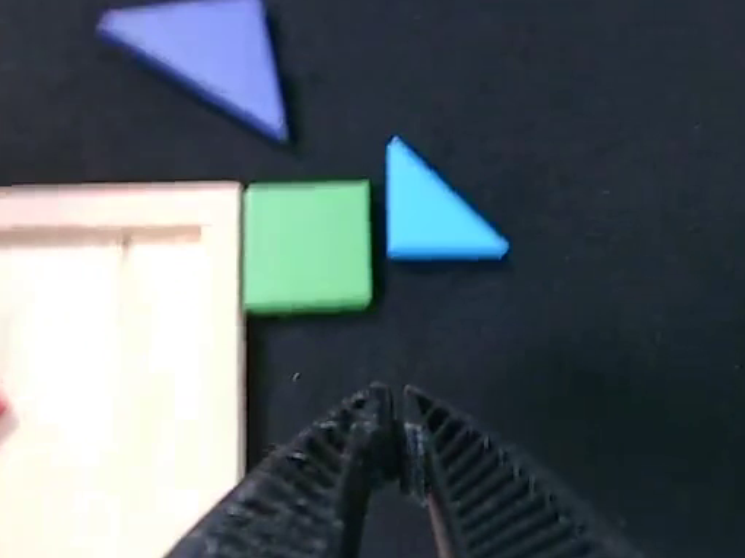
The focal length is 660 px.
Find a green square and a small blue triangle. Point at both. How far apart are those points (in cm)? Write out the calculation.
Green square: at (306, 230), depth: about 19.0 cm
Small blue triangle: at (433, 225), depth: about 19.4 cm
Gap in the image plane: about 3.6 cm
Depth gap = 19.4 - 19.0 = 0.4 cm
Straight-line distance = sqrt(gap in the image plane^2 + depth gap^2) = sqrt(3.6^2 + 0.4^2) = 3.6 cm
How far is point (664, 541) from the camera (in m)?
0.186
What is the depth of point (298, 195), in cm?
19.2
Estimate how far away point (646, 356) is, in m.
0.199
